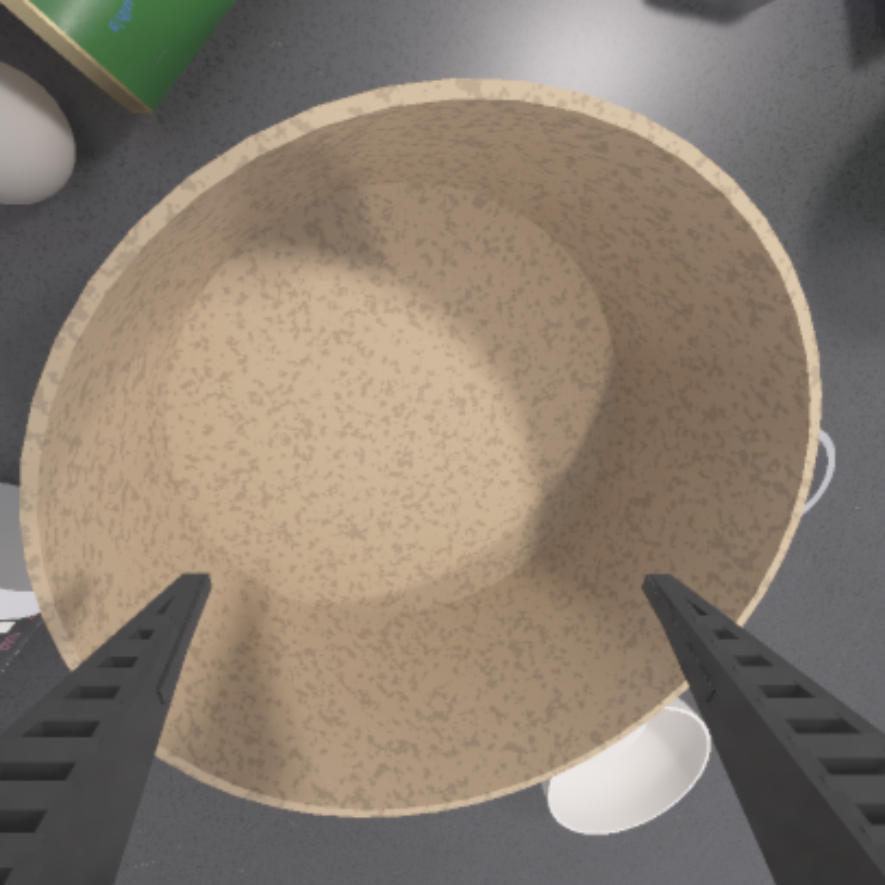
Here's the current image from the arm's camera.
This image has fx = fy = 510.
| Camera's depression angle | 62 deg |
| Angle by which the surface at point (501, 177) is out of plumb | 9 deg |
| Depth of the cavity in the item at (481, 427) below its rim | 3.8 inches |
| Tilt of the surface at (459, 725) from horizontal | 87 deg |
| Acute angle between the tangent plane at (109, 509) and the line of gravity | 5 deg |
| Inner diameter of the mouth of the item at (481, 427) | 9.4 inches |
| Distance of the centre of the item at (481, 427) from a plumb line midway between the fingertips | 1.1 inches |
